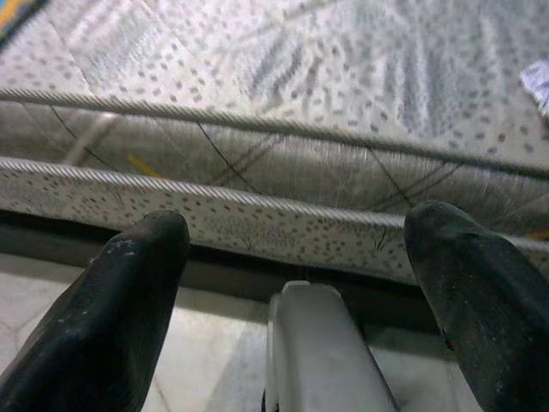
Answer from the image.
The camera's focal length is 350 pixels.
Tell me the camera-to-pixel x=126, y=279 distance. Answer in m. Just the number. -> 0.063
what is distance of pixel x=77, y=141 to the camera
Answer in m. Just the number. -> 0.343
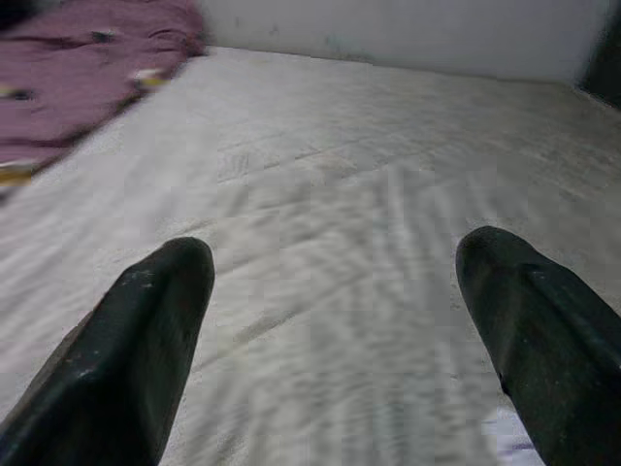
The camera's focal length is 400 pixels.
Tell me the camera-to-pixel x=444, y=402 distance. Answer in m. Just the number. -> 0.349
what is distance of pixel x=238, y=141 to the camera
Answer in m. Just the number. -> 0.730
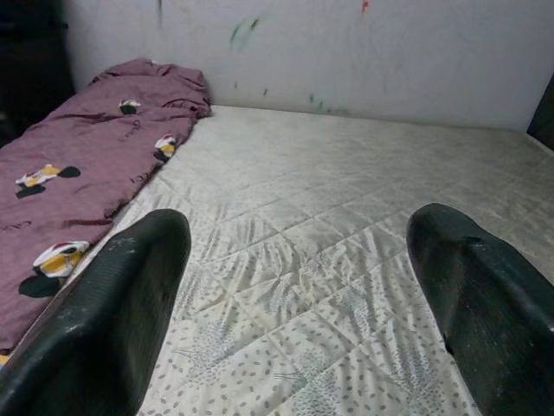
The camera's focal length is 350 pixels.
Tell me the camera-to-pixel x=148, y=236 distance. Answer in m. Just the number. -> 0.078
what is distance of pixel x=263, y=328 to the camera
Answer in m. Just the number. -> 0.545
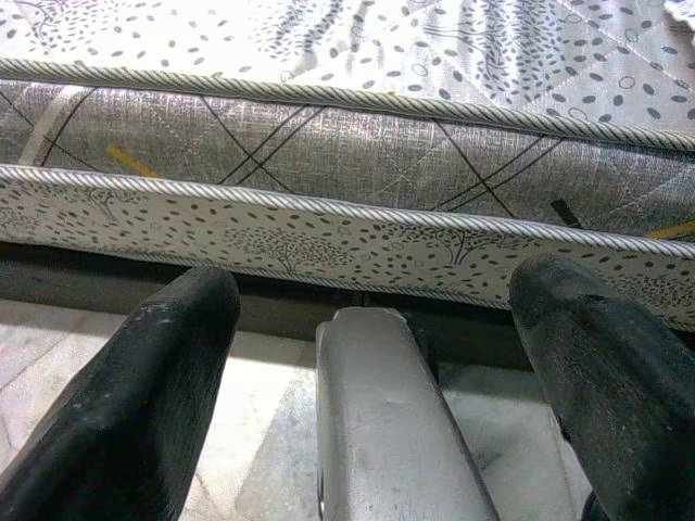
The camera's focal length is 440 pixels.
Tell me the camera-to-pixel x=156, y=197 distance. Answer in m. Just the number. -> 0.333
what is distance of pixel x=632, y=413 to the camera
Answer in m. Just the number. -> 0.061
